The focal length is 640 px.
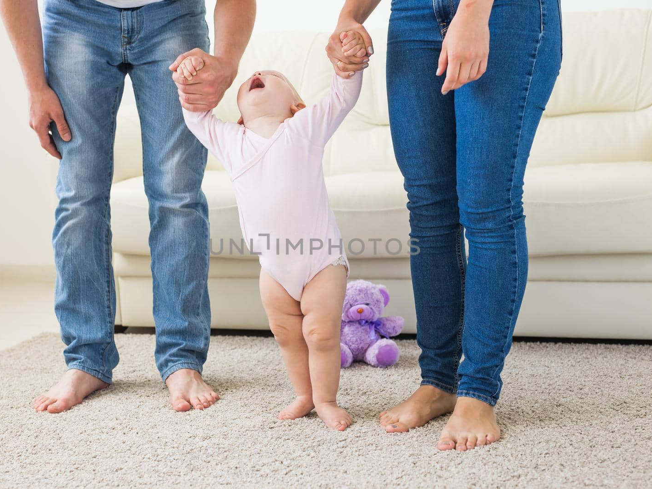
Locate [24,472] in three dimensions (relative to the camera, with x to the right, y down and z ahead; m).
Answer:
(-0.49, 0.37, 1.03)

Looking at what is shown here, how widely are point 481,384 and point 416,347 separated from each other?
0.63 metres

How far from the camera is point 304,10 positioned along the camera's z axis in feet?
8.98

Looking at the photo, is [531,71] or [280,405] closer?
[531,71]

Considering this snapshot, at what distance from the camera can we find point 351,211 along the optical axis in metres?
1.73

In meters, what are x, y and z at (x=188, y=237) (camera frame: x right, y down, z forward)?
(-0.30, -0.02, 1.37)

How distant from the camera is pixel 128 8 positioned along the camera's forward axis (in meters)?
1.32

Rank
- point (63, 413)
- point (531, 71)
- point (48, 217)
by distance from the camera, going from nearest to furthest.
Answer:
point (531, 71), point (63, 413), point (48, 217)

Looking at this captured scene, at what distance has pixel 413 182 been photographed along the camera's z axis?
3.77 feet

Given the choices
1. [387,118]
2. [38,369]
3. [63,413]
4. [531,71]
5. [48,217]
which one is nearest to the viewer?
[531,71]

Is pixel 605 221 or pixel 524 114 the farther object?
pixel 605 221

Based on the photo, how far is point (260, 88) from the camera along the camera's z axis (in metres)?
1.22

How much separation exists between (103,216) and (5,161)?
1690 mm

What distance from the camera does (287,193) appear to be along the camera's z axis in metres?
1.15

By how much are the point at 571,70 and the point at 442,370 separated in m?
1.45

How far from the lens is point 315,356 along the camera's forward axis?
1177 millimetres

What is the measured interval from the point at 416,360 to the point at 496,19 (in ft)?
2.91

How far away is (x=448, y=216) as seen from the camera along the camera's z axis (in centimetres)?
115

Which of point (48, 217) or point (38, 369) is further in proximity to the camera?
point (48, 217)

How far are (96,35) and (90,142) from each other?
22 centimetres

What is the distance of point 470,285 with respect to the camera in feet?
3.60

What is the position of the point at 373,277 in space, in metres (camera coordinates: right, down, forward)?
(0.13, 0.09, 1.80)

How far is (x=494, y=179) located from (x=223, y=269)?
1.00 meters
